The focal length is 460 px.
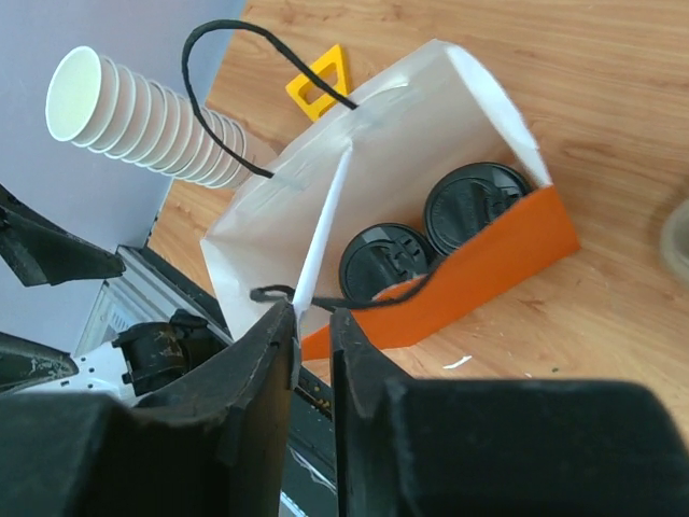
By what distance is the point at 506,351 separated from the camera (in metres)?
0.477

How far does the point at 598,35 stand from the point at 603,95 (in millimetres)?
65

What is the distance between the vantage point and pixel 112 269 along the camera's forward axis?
315 millimetres

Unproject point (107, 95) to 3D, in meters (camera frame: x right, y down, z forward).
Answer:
(-0.209, -0.143, 0.395)

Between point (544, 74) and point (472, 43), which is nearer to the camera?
point (544, 74)

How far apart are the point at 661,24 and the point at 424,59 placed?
1.055 ft

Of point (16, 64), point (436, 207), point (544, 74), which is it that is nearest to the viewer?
point (436, 207)

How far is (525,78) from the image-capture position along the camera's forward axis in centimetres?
50.1

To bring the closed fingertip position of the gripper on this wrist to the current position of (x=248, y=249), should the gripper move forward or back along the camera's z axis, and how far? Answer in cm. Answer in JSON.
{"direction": "forward", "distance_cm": 22.0}

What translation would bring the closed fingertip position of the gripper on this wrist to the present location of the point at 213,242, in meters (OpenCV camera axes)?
(-0.087, -0.029, 0.194)

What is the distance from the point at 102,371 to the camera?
0.533 m

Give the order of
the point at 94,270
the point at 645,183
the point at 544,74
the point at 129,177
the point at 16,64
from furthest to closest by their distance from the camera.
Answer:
the point at 129,177, the point at 16,64, the point at 544,74, the point at 645,183, the point at 94,270

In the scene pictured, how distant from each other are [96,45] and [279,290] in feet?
1.775

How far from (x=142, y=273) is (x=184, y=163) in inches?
14.32

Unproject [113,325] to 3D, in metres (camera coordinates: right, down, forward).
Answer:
(-0.413, 0.120, 0.810)

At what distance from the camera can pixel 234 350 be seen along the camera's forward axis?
0.101m

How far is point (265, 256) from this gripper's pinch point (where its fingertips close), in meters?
0.239

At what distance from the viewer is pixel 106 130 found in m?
0.409

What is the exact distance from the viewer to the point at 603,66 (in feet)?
1.522

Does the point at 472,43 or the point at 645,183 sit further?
the point at 472,43

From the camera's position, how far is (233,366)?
91mm

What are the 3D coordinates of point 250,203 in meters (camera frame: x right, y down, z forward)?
(-0.070, -0.041, 0.339)

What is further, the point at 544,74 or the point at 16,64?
the point at 16,64

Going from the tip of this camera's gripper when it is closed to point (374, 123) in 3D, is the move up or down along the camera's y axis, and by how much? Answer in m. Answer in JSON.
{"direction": "up", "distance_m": 0.109}

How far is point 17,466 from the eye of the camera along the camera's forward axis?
0.030 metres

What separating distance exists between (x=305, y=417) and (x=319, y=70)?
18.10 inches

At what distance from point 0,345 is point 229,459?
0.760ft
